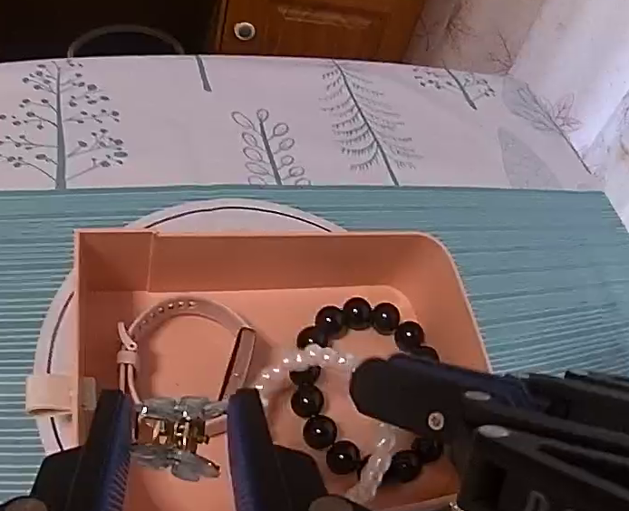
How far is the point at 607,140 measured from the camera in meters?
0.56

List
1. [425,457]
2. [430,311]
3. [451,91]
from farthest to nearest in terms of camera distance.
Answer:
[451,91]
[430,311]
[425,457]

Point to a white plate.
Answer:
(58, 336)

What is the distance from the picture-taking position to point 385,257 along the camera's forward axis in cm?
28.2

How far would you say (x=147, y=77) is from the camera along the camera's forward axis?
362 mm

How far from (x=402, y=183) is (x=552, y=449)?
0.914 feet

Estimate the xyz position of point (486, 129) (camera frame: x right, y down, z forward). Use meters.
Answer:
(0.144, -0.101, 0.435)

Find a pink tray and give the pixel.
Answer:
[287,264]

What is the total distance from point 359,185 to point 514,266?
0.379ft

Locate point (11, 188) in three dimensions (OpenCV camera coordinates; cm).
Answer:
(-16.9, -3.8, 27.8)

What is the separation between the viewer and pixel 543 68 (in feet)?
2.13

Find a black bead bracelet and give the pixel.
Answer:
(364, 318)

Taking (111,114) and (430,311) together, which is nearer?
(430,311)

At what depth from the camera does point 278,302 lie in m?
0.28

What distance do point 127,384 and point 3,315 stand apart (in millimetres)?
77

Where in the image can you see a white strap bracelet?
(188,322)

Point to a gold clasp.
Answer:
(169,441)

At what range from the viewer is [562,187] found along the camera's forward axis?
421 millimetres

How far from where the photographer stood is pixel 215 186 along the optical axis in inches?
12.56

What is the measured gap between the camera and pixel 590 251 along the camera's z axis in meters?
0.39
